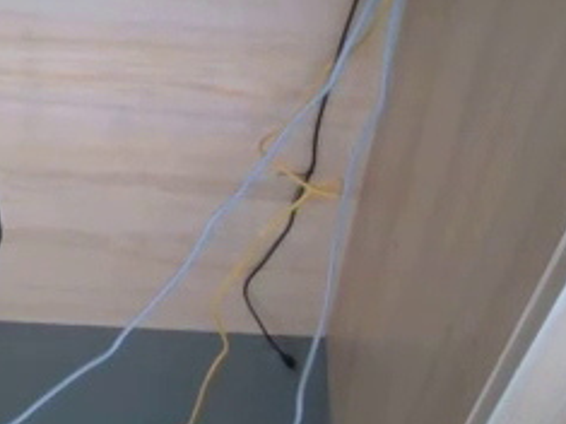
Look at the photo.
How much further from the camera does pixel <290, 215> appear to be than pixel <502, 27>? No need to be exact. approx. 490 millimeters
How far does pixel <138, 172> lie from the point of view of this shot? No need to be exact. approx. 1005 millimeters
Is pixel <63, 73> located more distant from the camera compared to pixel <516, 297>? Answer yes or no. yes
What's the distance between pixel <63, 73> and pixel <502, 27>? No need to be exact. approx. 522 millimeters
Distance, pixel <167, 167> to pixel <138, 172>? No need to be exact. approx. 38 millimeters
